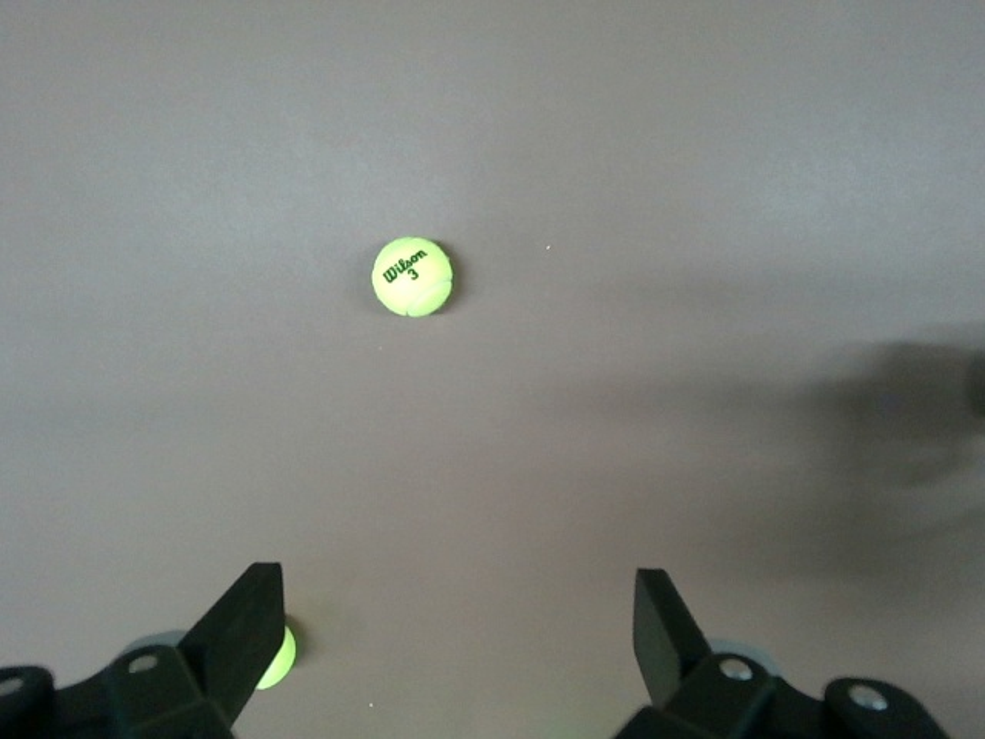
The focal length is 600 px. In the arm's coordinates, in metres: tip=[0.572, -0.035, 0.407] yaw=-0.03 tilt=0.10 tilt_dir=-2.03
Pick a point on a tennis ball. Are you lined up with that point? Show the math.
Tennis ball: pixel (411, 270)
Going straight down, the gripper lands at: (504, 364)
Offset right in the picture ≈ -0.074 m
Offset up in the picture ≈ 0.089 m
Picture right, in the arm's axes = (cos(yaw), sin(yaw)) = (cos(-0.03), sin(-0.03)) = (1.000, -0.030)
Picture up, in the arm's axes = (-sin(yaw), cos(yaw)) = (0.030, 1.000)
Move = offset right × picture right + offset up × picture up = -0.074 × (1.000, -0.030) + 0.089 × (0.030, 1.000) = (-0.071, 0.091) m
Goal = tip + move = (0.572, -0.035) + (-0.071, 0.091) = (0.501, 0.056) m
Length of the move = √((-0.071)² + 0.091²) = 0.115 m
Lined up (within 0.02 m)? 0.115 ≥ 0.02, so no
